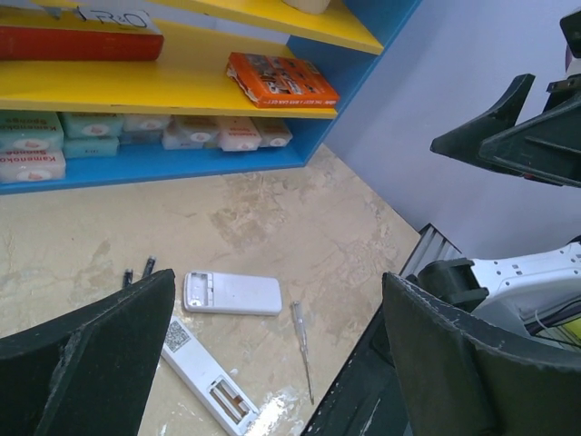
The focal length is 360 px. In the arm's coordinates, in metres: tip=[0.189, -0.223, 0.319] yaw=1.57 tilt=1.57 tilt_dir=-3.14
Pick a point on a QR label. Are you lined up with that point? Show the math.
QR label: pixel (176, 336)
Spot straight below the gripper: (155, 429)
Gap right in the picture ~ -0.002 m
Gap up in the picture ~ 0.089 m
Picture right, in the arm's axes = (cos(yaw), sin(yaw)) = (cos(1.57), sin(1.57)) = (0.001, 1.000)
Picture up, in the arm's axes = (-sin(yaw), cos(yaw)) = (-1.000, 0.001)
Move = gap right * picture right + gap up * picture up = -0.002 * (0.001, 1.000) + 0.089 * (-1.000, 0.001) = (-0.089, -0.002) m
New position = tip + move = (0.189, -0.223) + (-0.089, -0.002) = (0.100, -0.225) m
Distance to move = sqrt((-0.089)**2 + (-0.002)**2) = 0.089 m
Lined up (within 0.02 m)? 0.089 >= 0.02, so no
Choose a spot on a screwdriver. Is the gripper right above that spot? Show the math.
Screwdriver: pixel (297, 311)
Spot straight below the gripper: (155, 429)
Gap right in the picture ~ 0.161 m
Gap up in the picture ~ 0.169 m
Picture right, in the arm's axes = (cos(yaw), sin(yaw)) = (cos(1.57), sin(1.57)) = (0.001, 1.000)
Picture up, in the arm's axes = (-sin(yaw), cos(yaw)) = (-1.000, 0.001)
Move = gap right * picture right + gap up * picture up = 0.161 * (0.001, 1.000) + 0.169 * (-1.000, 0.001) = (-0.169, 0.161) m
New position = tip + move = (0.189, -0.223) + (-0.169, 0.161) = (0.020, -0.062) m
Distance to move = sqrt((-0.169)**2 + 0.161**2) = 0.233 m
Lined up (within 0.02 m)? 0.233 >= 0.02, so no
